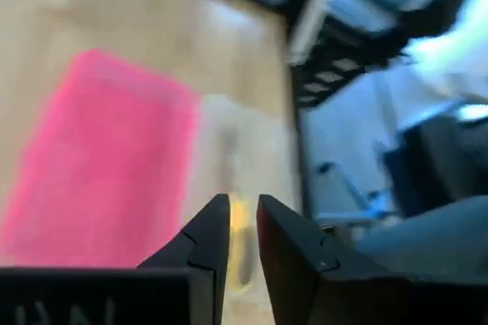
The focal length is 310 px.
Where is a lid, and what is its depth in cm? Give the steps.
Location: (103, 163)
Edge pixels: (26, 149), (181, 202)
Apparent size = sqrt((181 - 26)**2 + (202 - 149)**2) = 164 px
True size ~ 15.7 cm
Depth = focal length * true size / apparent size = 310 * 15.7 / 164 = 29.7 cm
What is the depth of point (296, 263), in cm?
6.7
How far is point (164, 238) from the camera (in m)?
0.306
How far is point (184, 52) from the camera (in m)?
0.422
